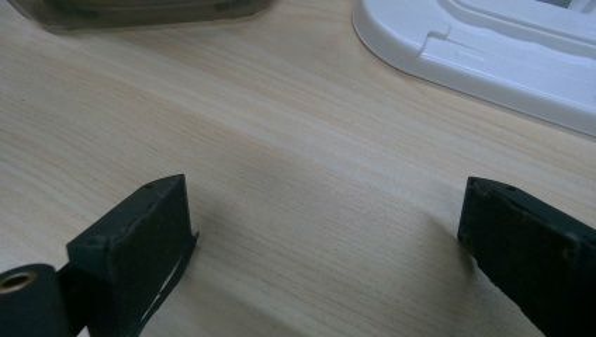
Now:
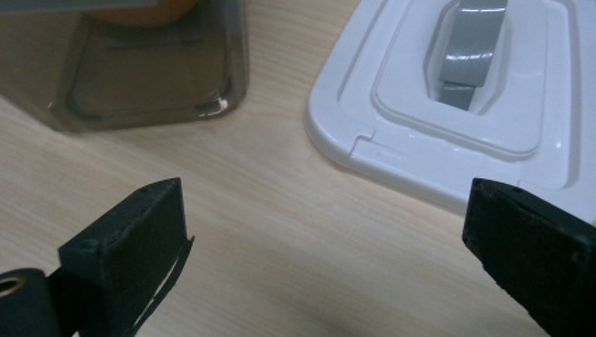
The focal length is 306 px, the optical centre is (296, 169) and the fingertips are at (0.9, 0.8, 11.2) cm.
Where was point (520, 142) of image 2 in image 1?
out of view
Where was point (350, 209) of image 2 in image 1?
[422, 121]
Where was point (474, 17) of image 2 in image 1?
out of view
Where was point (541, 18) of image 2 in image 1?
out of view
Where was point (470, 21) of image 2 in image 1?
out of view
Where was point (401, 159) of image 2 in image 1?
[485, 60]
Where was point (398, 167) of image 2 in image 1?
[483, 69]
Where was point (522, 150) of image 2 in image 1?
out of view
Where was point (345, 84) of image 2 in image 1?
out of view
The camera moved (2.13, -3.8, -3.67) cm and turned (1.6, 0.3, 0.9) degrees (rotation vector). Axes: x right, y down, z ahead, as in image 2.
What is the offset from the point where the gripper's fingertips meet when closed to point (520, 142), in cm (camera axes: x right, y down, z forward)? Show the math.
Same point in image 1: out of view, so can't triangulate
Depth by eye ≈ 17.4 cm
Right of the camera ≈ 12.9 cm
Down from the camera ≈ -1.5 cm
From the fingertips = (right, down, depth) − fingertips = (12.9, -1.5, 17.4) − (0.9, 0.8, 11.2) = (12.0, -2.3, 6.2) cm
Between the fingers? no
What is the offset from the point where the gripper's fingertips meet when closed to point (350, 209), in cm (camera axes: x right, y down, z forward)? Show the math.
Same point in image 1: (422, 121)
Lens distortion: small
With the camera's turn undone = (422, 121) rotated by (-1.6, -0.3, -0.9) degrees = (419, 128)
Shift in y = 128 − 209 = -81 px
Pixels from centre = 128 − 169 = -41 px
Depth = (focal length × move down − pixels from centre × move ahead) / shift = (306 × (-3.8) − (-41) × (-3.67)) / (-81) = (-1162.8 − 150.47) / (-81) = -1313.27 / (-81) = 16.2 cm
Right of the camera = (x − centre x) × depth / focal length = (350 − 296) × 16.2 / 306 = 2.9 cm
Down from the camera = (y − centre y) × depth / focal length = (209 − 169) × 16.2 / 306 = 2.1 cm
From the fingertips = (right, down, depth) − fingertips = (2.9, 2.1, 16.2) − (0.9, 0.8, 11.2) = (2.0, 1.3, 5.0) cm
Between the fingers? no
